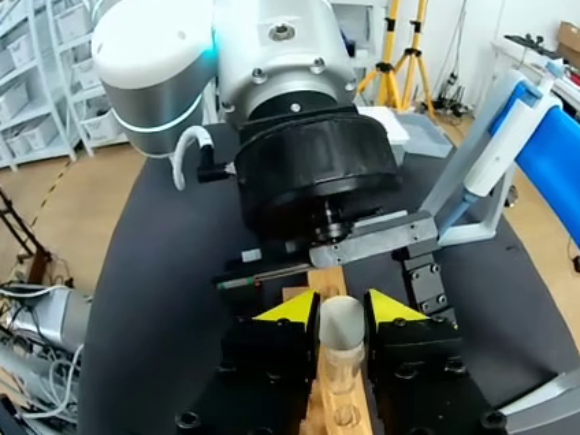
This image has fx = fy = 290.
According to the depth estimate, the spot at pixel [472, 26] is 5.6ft from the camera.
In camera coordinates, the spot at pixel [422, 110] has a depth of 6.9ft.
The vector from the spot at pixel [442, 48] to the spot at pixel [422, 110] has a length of 2.0ft.
